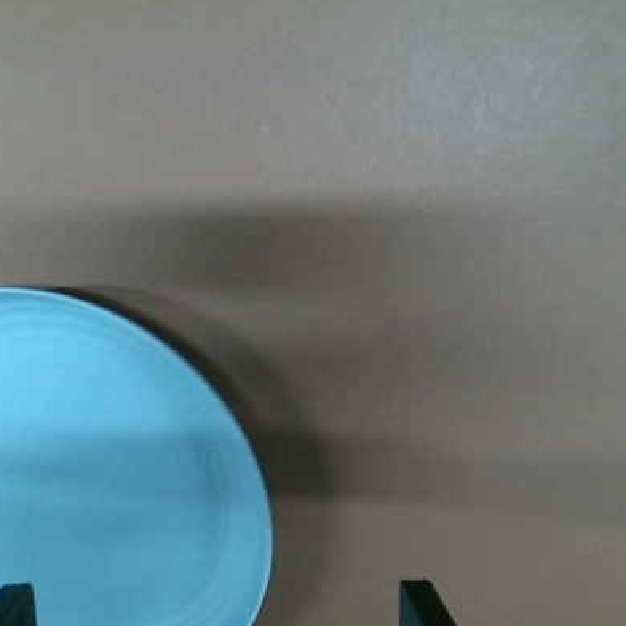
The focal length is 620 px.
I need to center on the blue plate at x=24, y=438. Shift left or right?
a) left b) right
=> a)
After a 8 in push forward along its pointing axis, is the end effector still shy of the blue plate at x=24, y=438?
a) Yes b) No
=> b)
